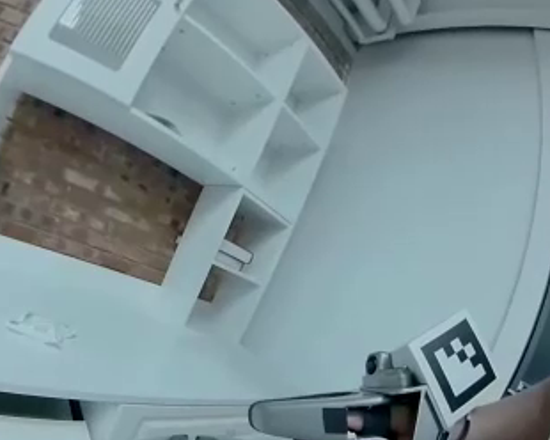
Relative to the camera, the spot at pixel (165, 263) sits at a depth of 103 cm.
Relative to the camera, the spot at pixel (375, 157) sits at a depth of 133 cm.
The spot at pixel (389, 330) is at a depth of 94 cm.
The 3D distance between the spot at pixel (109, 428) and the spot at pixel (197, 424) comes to 19 cm.
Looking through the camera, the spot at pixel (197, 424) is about 42 cm away.
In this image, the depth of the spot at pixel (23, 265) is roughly 58 cm.
